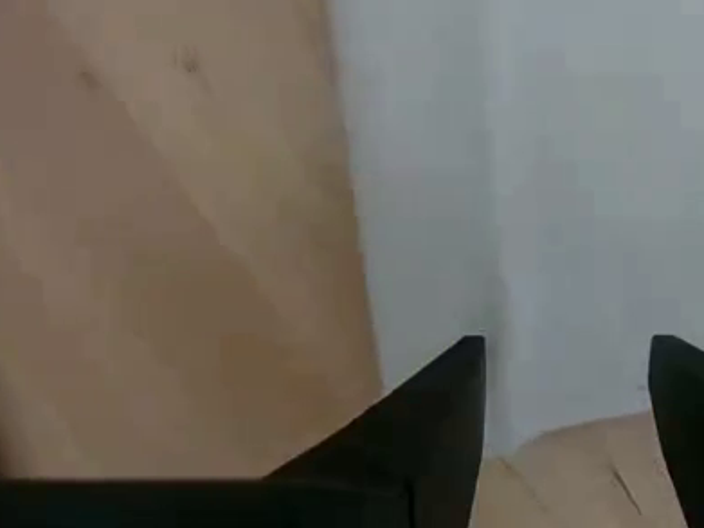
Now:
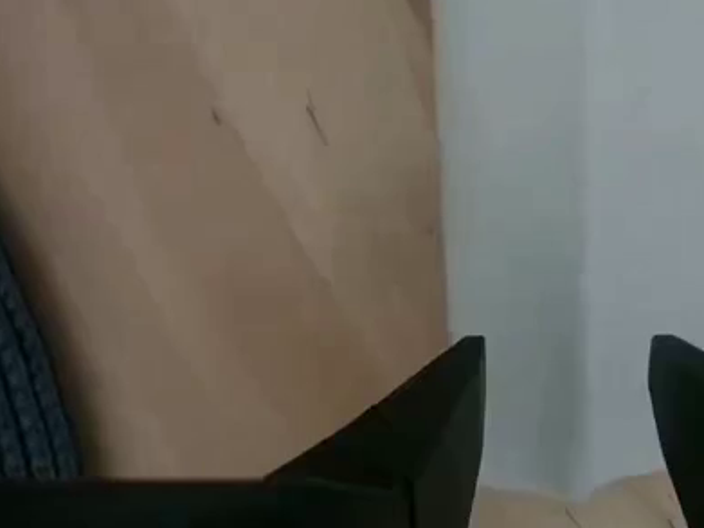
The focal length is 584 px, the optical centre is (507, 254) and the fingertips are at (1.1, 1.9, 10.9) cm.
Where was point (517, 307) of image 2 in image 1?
[438, 271]
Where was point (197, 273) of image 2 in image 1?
[83, 247]
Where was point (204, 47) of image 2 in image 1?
[67, 16]
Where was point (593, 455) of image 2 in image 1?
[520, 409]
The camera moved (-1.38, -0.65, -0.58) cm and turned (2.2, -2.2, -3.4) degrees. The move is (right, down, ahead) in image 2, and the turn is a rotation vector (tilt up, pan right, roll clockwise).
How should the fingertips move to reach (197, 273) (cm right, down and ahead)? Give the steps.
Match in image 1: (83, 247)
Lens distortion: small
Without the rotation = (83, 247) rotated by (-2.2, 2.2, 3.4) degrees = (117, 245)
Disparity in x = 117 − 197 = -80 px
Pixels from centre = 117 − 507 = -390 px
Depth = (focal length × move right − pixels from centre × move ahead) ÷ disparity = (584 × (-1.38) − (-390) × (-0.58)) ÷ (-80) = (-805.92 − 226.2) ÷ (-80) = -1032.12 ÷ (-80) = 12.9 cm
Right of the camera = (x − centre x) × depth ÷ focal length = (197 − 507) × 12.9 ÷ 584 = -6.8 cm
Down from the camera = (y − centre y) × depth ÷ focal length = (273 − 254) × 12.9 ÷ 584 = 0.4 cm
From the fingertips = (right, down, depth) − fingertips = (-6.8, 0.4, 12.9) − (1.1, 1.9, 10.9) = (-7.9, -1.5, 2.0) cm
Between the fingers? no
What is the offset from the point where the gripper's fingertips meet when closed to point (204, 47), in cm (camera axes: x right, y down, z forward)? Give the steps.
Match in image 1: (67, 16)
Lens distortion: small
Without the rotation = (67, 16) rotated by (-2.2, 2.2, 3.4) degrees = (121, 24)
Disparity in x = 121 − 204 = -83 px
Pixels from centre = 121 − 507 = -386 px
Depth = (focal length × move right − pixels from centre × move ahead) ÷ disparity = (584 × (-1.38) − (-386) × (-0.58)) ÷ (-83) = (-805.92 − 223.88) ÷ (-83) = -1029.8 ÷ (-83) = 12.4 cm
Right of the camera = (x − centre x) × depth ÷ focal length = (204 − 507) × 12.4 ÷ 584 = -6.4 cm
Down from the camera = (y − centre y) × depth ÷ focal length = (47 − 254) × 12.4 ÷ 584 = -4.4 cm
From the fingertips = (right, down, depth) − fingertips = (-6.4, -4.4, 12.4) − (1.1, 1.9, 10.9) = (-7.5, -6.3, 1.5) cm
Between the fingers? no
